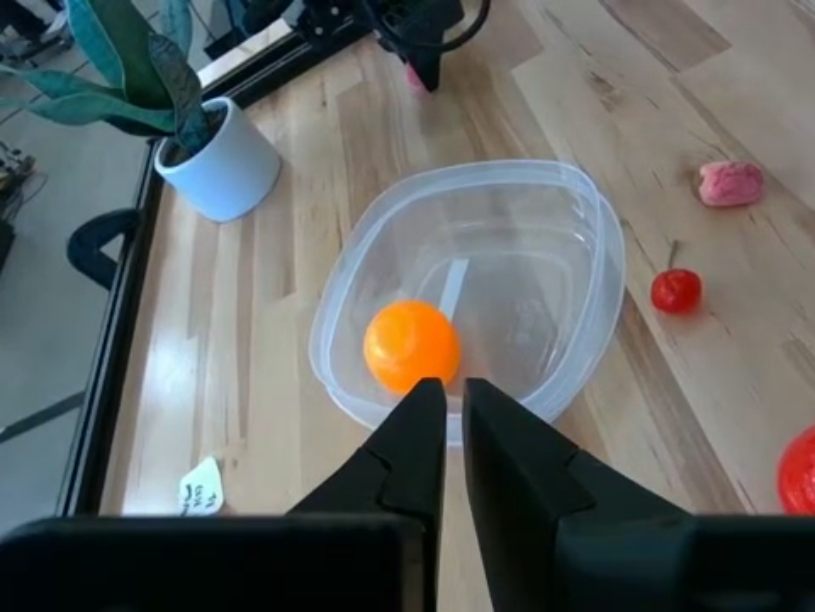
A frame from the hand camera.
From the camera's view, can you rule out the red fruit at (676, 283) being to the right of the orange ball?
No
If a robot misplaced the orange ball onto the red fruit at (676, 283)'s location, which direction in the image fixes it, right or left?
Left
